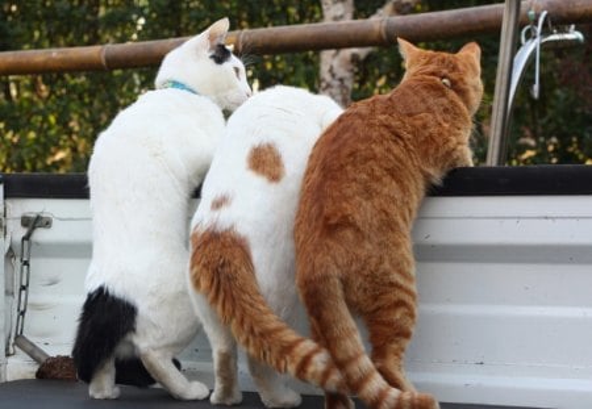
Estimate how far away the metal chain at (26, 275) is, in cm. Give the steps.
Edge pixels: (34, 215), (15, 338)
Actual size ≈ 35.8 cm
Size in pixels = sqrt((34 - 15)^2 + (338 - 215)^2) = 124 px
Focal length ≈ 1110 px
Distance from the camera = focal length * actual size / size in pixels = 1110 * 35.8 / 124 = 320.5 cm
